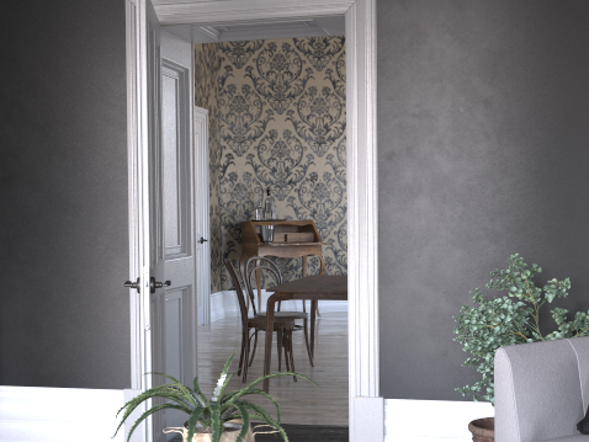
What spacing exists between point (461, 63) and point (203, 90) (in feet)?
24.7

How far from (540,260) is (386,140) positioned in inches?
39.2

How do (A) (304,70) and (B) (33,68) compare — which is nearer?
(B) (33,68)

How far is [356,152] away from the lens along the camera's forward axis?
19.1 feet

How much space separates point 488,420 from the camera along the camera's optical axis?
17.0ft

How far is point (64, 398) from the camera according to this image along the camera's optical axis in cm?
616

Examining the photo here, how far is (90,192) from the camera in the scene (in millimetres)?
6132

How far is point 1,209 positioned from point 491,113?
280 centimetres

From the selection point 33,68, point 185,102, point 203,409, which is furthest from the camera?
point 185,102

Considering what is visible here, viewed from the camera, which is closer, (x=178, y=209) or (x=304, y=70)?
(x=178, y=209)

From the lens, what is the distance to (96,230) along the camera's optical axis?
613cm

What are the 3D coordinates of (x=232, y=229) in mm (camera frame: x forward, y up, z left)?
(13704, -109, 785)

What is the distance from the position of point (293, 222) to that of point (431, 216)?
7.79m

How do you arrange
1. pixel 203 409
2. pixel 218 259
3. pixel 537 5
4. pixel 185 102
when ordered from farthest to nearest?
pixel 218 259 > pixel 185 102 > pixel 537 5 > pixel 203 409

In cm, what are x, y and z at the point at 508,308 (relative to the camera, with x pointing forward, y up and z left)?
(468, -37, -90)

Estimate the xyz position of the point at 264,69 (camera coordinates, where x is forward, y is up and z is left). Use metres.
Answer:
(13.86, 1.91, 0.39)

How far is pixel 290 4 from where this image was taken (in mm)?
5883

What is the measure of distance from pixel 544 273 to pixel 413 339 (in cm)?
74

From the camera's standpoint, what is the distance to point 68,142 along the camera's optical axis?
616cm

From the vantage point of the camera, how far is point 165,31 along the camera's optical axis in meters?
6.23

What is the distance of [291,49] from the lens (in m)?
14.0

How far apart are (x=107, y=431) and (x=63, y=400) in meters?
0.32

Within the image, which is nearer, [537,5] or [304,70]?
[537,5]
